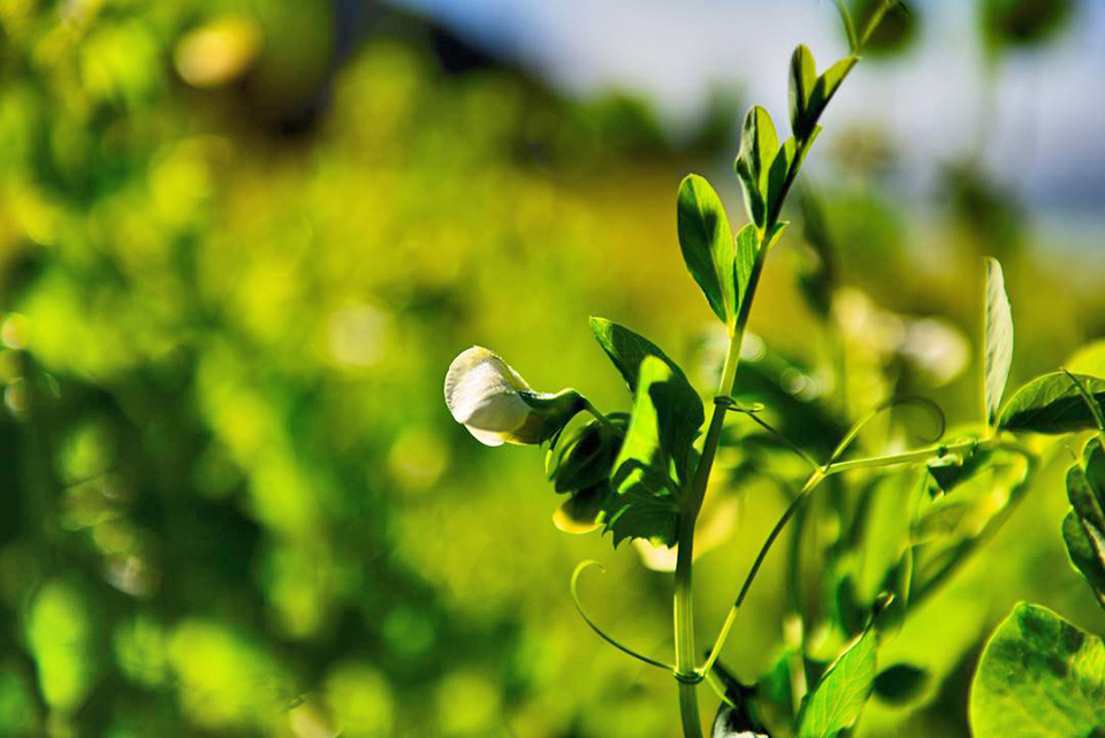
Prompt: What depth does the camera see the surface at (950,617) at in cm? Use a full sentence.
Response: The surface at (950,617) lies at roughly 33.0 cm from the camera.

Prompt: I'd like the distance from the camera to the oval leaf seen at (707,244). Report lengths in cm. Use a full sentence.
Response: The oval leaf seen at (707,244) lies at roughly 26.4 cm from the camera.

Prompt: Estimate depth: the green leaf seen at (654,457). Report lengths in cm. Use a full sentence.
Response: The depth at the green leaf seen at (654,457) is 24.7 cm.

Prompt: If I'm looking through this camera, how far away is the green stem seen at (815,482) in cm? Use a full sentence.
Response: In camera coordinates, the green stem seen at (815,482) has a depth of 25.3 cm.

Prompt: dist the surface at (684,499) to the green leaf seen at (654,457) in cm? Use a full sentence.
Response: The direct distance between the surface at (684,499) and the green leaf seen at (654,457) works out to 0.8 cm.

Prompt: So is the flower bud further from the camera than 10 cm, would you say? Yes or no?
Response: yes

